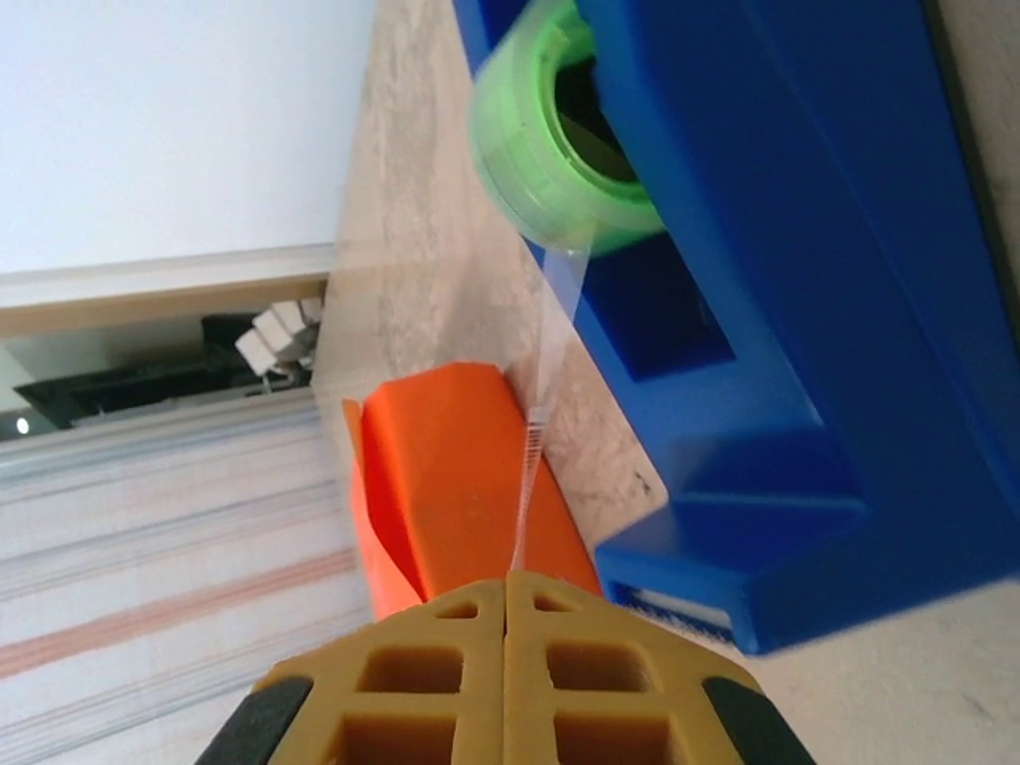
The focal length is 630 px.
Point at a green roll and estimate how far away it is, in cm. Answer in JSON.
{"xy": [557, 144], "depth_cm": 9.8}
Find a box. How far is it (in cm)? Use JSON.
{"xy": [453, 478], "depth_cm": 26.3}
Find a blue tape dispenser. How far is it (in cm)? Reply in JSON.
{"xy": [796, 319], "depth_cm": 9.3}
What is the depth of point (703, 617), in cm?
9.9
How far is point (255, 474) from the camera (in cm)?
91.6
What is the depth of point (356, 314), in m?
0.594
